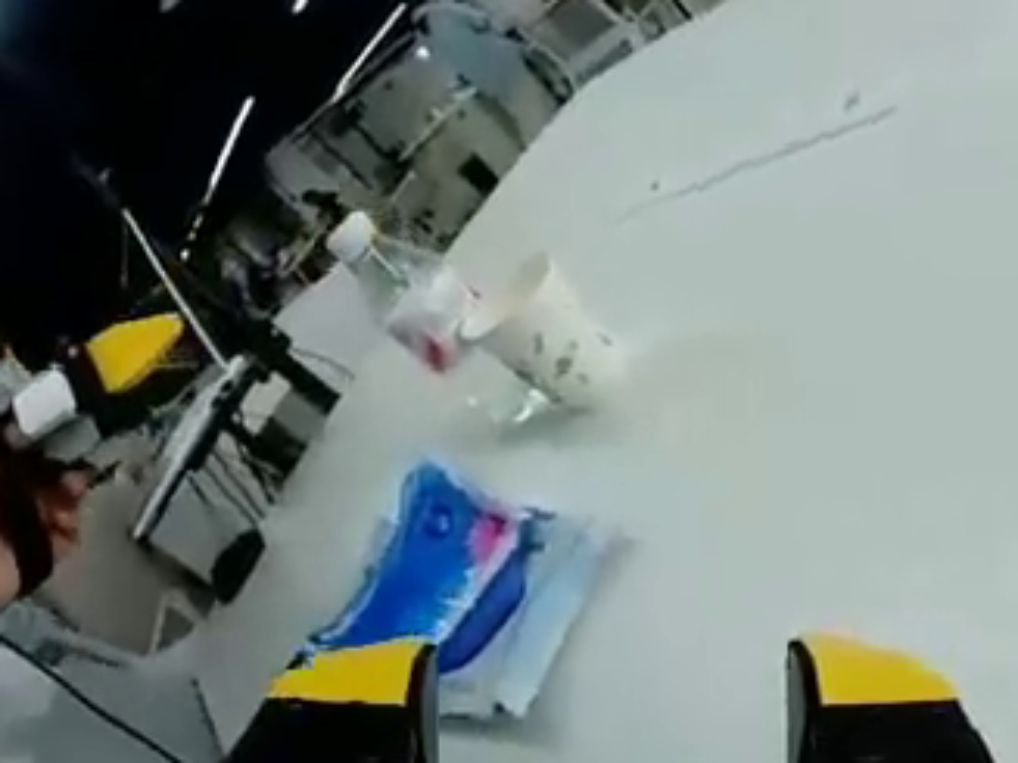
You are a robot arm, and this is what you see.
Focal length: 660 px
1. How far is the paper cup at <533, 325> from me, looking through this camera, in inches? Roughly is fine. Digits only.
14
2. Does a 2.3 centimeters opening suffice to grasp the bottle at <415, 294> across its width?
no
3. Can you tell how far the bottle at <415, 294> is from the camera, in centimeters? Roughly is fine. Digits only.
39
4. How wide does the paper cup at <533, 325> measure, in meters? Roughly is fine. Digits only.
0.05
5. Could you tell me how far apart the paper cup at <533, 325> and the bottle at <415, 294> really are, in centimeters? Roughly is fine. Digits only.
9
